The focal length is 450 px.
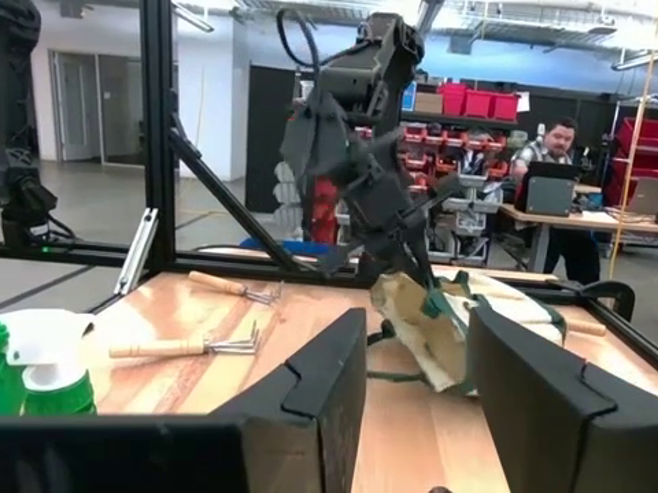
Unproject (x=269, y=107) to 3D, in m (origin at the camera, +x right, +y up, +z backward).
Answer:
(-0.595, 1.428, -4.625)

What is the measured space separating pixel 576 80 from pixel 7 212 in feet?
17.720

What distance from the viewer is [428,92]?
226.5cm

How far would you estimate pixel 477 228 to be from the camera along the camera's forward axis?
88.68 inches

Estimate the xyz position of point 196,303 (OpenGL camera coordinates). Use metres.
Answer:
(-0.188, -0.082, -0.659)

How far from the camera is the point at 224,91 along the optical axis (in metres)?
5.343

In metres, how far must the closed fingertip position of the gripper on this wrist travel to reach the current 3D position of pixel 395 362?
0.426

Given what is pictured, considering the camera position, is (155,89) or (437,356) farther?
(155,89)

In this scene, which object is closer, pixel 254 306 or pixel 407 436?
pixel 407 436

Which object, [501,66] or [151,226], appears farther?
[501,66]

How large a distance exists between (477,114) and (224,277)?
1.864m

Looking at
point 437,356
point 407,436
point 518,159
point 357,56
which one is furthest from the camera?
point 518,159

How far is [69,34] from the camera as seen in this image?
5.210 meters

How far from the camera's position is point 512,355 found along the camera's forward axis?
77mm

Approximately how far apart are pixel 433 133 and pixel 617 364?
1913 millimetres

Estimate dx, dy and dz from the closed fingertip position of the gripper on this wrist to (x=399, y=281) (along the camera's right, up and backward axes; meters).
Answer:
(0.056, -0.019, -0.366)

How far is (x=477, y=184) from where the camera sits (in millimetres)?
2180

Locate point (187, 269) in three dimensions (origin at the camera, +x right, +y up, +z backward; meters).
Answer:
(-0.237, -0.038, -0.776)

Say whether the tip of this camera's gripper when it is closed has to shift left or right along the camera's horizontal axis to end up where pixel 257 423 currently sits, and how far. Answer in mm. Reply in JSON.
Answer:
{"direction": "left", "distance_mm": 28}

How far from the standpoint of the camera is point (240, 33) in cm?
521.3

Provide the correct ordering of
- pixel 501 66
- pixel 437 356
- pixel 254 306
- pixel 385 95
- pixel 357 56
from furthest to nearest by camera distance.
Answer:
pixel 501 66 > pixel 254 306 > pixel 357 56 > pixel 385 95 > pixel 437 356

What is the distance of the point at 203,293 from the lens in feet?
2.283

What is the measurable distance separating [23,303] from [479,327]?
3170 mm

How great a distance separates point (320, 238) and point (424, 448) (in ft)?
8.333

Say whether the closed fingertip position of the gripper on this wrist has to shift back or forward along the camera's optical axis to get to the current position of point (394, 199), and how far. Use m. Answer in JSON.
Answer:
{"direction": "forward", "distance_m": 0.323}

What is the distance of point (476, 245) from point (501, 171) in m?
0.411

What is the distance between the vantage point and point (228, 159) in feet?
18.040
